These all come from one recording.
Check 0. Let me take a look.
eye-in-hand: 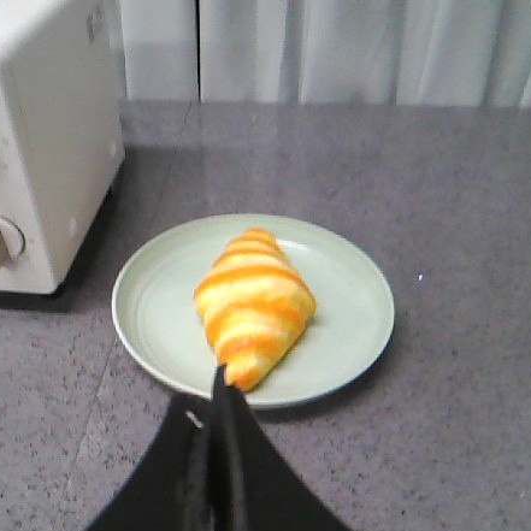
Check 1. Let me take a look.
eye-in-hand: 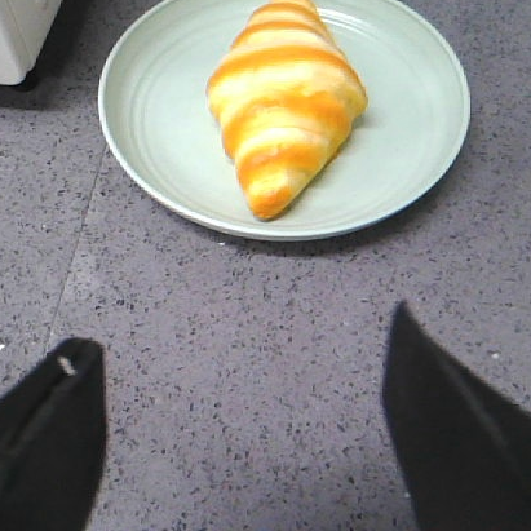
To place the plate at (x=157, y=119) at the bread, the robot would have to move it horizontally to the right in the image.
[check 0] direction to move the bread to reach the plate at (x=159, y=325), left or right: left
